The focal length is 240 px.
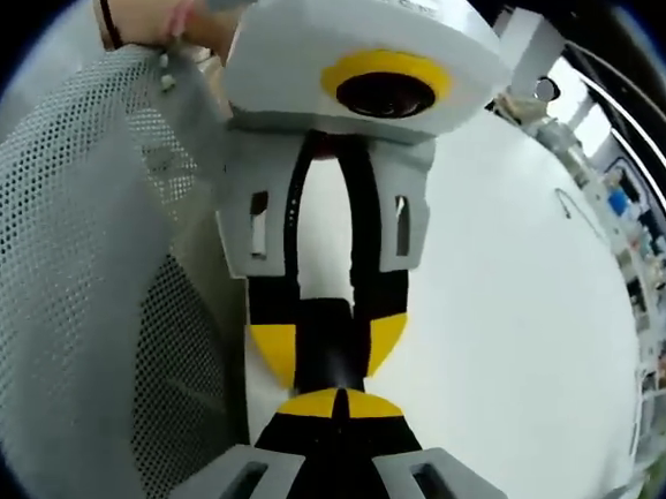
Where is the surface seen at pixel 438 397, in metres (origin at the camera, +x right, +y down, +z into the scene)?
(0.073, 0.100, 0.134)

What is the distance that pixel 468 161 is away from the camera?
0.315m

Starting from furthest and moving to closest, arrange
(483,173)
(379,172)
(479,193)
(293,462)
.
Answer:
1. (483,173)
2. (479,193)
3. (379,172)
4. (293,462)

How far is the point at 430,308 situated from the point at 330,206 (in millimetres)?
114

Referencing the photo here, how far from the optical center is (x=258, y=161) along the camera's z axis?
83 mm

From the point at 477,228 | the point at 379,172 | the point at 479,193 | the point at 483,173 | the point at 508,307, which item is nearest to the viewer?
the point at 379,172

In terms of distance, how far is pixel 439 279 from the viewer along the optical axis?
0.609ft

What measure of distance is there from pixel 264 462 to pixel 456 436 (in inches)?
6.03

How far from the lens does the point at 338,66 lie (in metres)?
0.041

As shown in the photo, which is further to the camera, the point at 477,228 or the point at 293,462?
the point at 477,228

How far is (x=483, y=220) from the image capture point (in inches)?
9.59

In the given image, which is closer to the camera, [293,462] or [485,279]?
[293,462]

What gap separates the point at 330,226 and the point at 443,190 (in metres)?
0.149

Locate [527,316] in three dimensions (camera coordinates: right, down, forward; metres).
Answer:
(0.202, 0.064, 0.187)

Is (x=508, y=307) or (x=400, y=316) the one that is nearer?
(x=400, y=316)

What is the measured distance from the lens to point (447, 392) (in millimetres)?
137

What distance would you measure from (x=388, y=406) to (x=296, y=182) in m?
0.095

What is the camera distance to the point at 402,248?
4.28 inches

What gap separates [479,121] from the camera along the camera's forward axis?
47.7 cm

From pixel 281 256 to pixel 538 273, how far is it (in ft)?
1.011

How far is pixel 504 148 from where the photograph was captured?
421 mm

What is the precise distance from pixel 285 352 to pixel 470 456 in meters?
0.164

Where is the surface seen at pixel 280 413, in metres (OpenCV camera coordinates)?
(-0.019, 0.057, 0.070)
